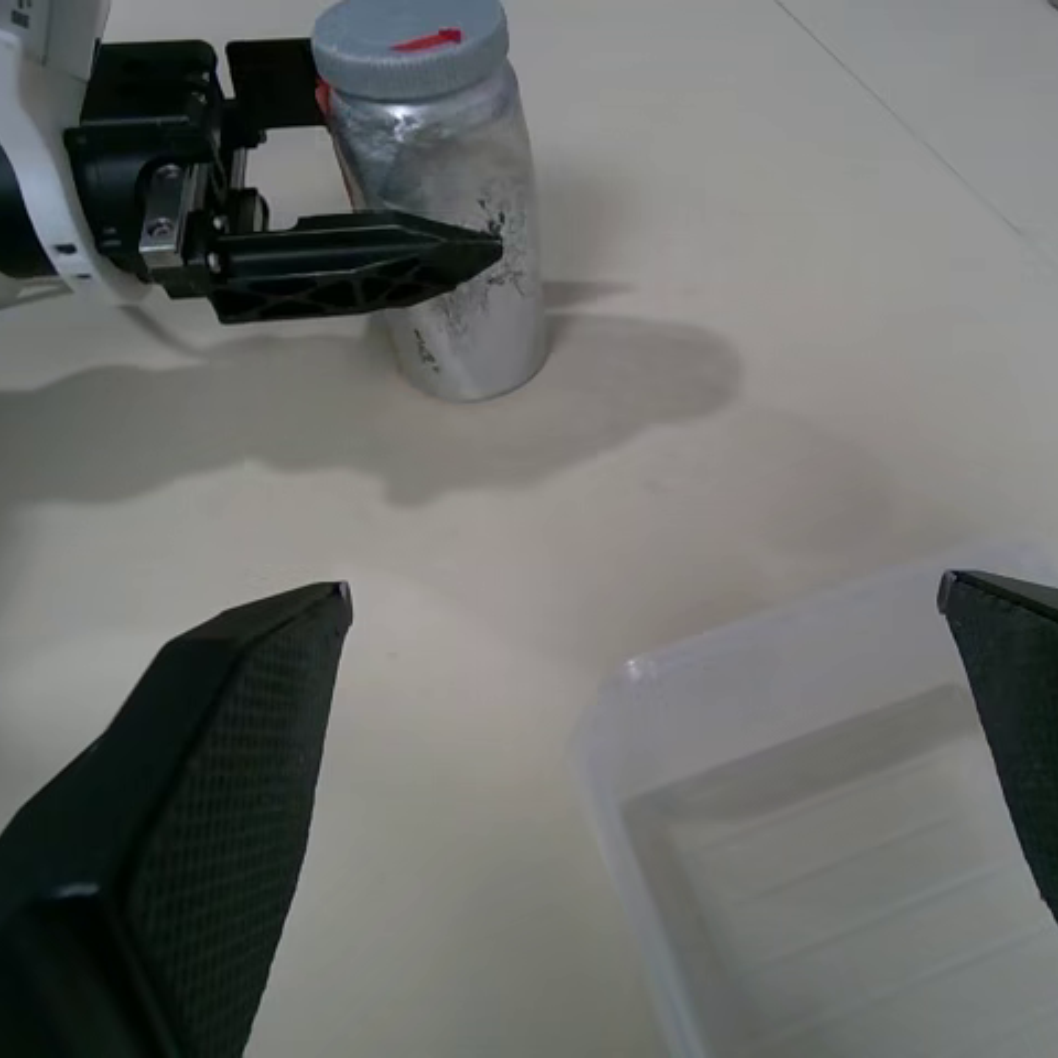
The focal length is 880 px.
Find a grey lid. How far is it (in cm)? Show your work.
Pixel: (349, 67)
Edges: (314, 50), (508, 50)
Size in pixels = 508 - 314 = 194 px
Real size ~ 5.2 cm
Depth = focal length * real size / size in pixels = 880 * 5.2 / 194 = 23.6 cm
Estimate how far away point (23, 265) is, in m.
0.232
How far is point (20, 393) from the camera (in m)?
0.335
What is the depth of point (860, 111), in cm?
44.3
